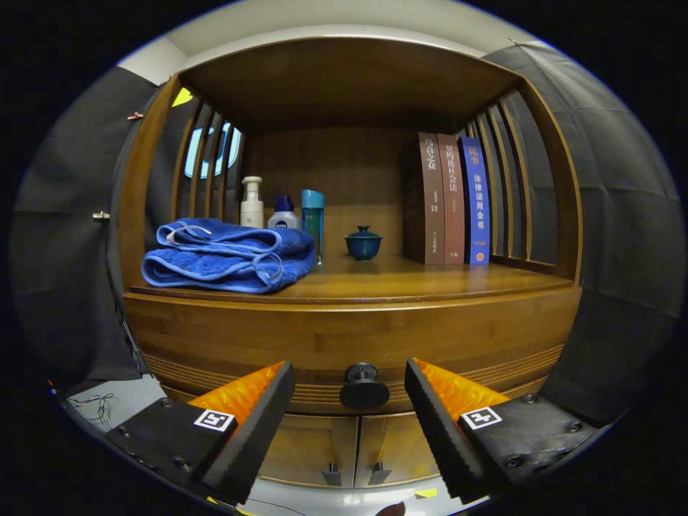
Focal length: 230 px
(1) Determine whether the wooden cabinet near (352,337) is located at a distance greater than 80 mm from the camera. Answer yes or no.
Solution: yes
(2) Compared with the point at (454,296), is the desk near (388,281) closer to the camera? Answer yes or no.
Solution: no
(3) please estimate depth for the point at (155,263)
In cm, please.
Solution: ~19.4 cm
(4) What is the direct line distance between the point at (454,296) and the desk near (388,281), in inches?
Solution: ~3.2 in
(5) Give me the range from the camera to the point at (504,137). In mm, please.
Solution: ~305 mm
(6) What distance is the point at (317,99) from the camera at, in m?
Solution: ~0.355 m
